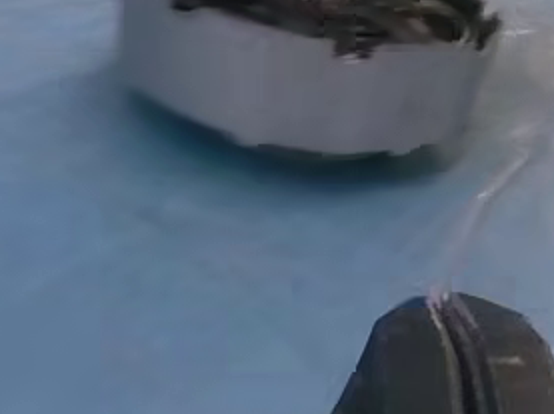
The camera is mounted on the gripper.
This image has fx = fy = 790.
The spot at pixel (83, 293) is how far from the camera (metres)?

The spot at pixel (83, 293) sits about 0.126 m away.

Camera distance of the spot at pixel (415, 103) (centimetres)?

Roughly 16.7 cm from the viewpoint.

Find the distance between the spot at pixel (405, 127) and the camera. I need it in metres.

Maybe 0.168 m.

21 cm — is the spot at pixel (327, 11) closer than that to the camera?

Yes

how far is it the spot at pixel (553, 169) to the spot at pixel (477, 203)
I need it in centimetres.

Roughly 3.4 cm.

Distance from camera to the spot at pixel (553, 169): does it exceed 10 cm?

Yes

